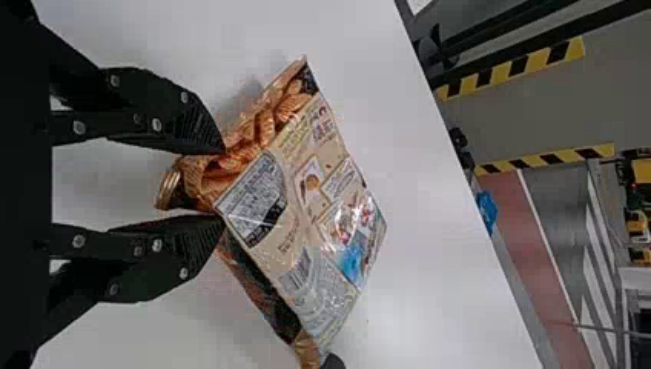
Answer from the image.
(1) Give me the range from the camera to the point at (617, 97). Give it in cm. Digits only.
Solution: 168.8
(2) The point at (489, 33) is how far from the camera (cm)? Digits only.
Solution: 182.9
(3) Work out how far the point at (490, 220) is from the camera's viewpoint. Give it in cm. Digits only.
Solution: 238.6
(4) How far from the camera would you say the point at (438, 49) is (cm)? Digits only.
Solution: 225.1
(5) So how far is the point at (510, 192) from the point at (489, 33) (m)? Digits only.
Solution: 1.712
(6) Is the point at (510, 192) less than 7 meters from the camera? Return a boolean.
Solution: True
